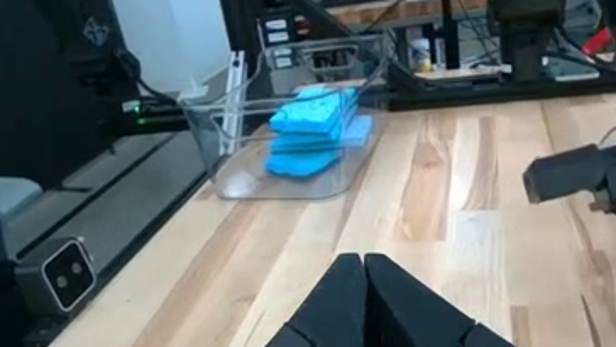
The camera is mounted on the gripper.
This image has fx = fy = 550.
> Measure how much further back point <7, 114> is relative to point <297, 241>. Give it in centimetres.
206 centimeters.
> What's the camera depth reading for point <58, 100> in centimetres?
278 centimeters.
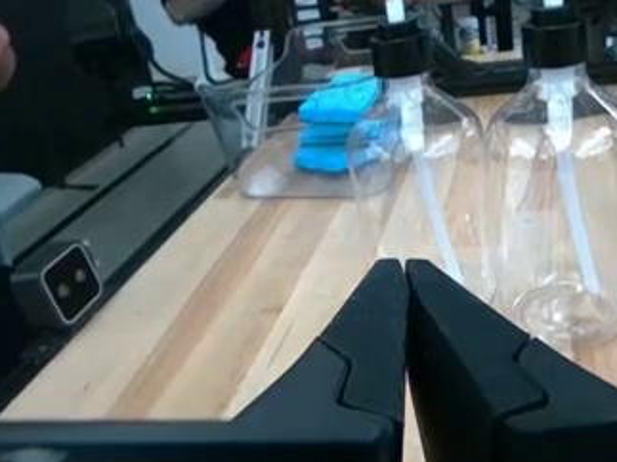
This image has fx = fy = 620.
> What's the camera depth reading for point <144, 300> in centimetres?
45 centimeters.
